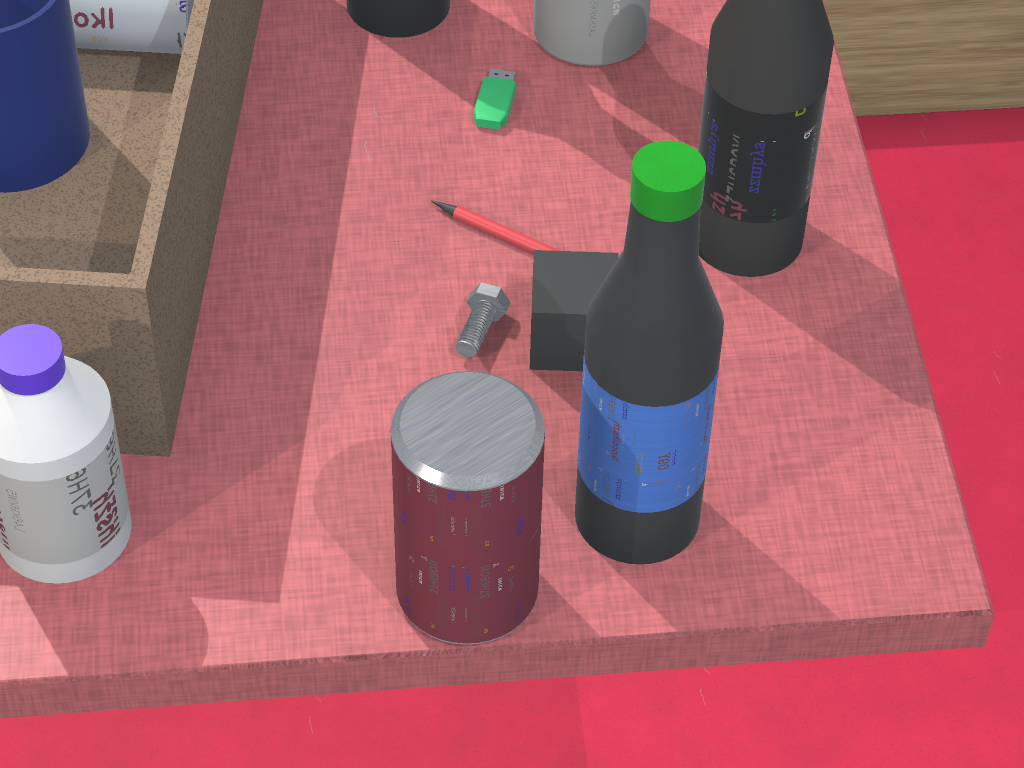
- Pick the farther one: the bottle @ (650, 371) or the plug @ (495, 99).
- the plug
- Compute the norm of the vector from the bottle @ (650, 371) to the plug @ (495, 99). A rough figure will do.
- 343 millimetres
- Camera distance of the block @ (563, 305)? A rough figure will do.
- 1177 millimetres
- What's the depth of the spot at pixel (731, 368) in this frame? A rough figure will do.
- 1209 millimetres
- How far is the spot at pixel (922, 607) from me, looking through this camera? A rough figure will do.
- 1115 millimetres
